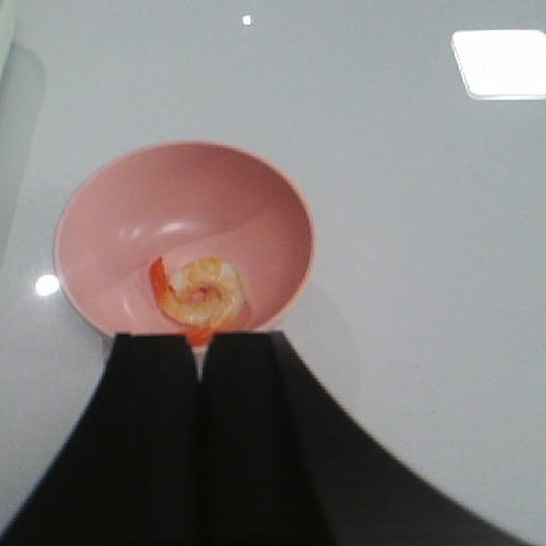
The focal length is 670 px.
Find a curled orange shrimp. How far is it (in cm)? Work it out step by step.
Pixel: (201, 296)
Opposite edges: (160, 307), (239, 281)
Size in pixels = sqrt((239 - 160)**2 + (307 - 281)**2) = 83 px
True size ~ 4.7 cm
Distance from the camera = focal length * true size / size in pixels = 670 * 4.7 / 83 = 37.9 cm
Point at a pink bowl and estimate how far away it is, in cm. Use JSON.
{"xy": [184, 203], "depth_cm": 40.3}
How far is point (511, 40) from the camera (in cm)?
52.4
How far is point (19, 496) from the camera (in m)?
0.33
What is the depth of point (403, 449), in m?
0.34
